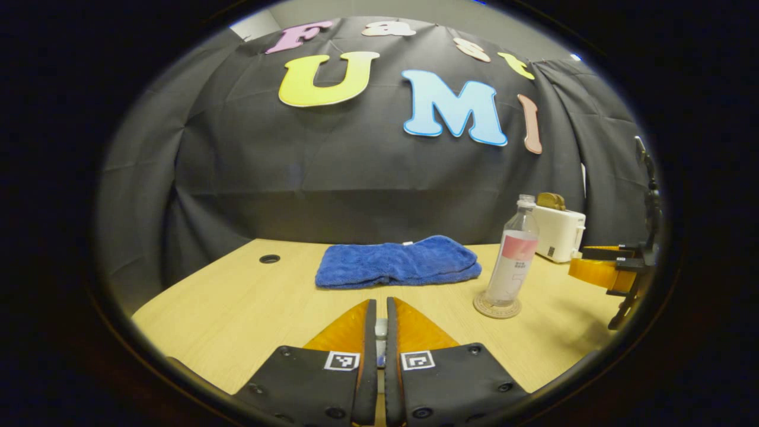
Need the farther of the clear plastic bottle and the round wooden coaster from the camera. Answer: It would be the round wooden coaster.
